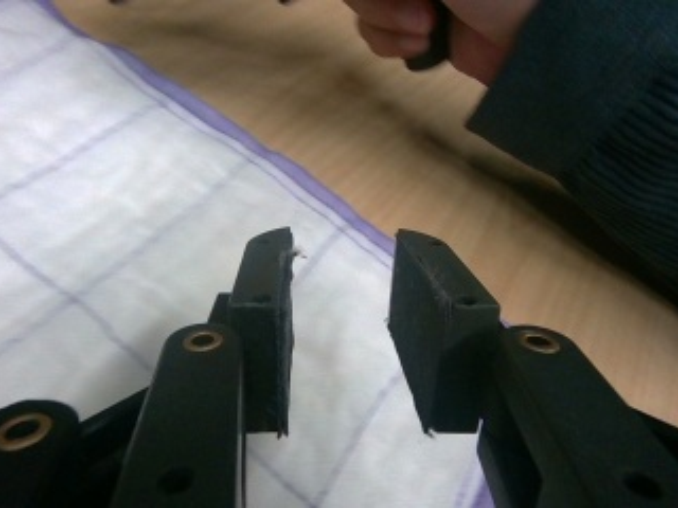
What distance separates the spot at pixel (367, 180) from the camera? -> 21.0 cm.
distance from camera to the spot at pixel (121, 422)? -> 6.4 cm.
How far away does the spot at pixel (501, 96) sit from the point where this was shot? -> 18.4 cm.
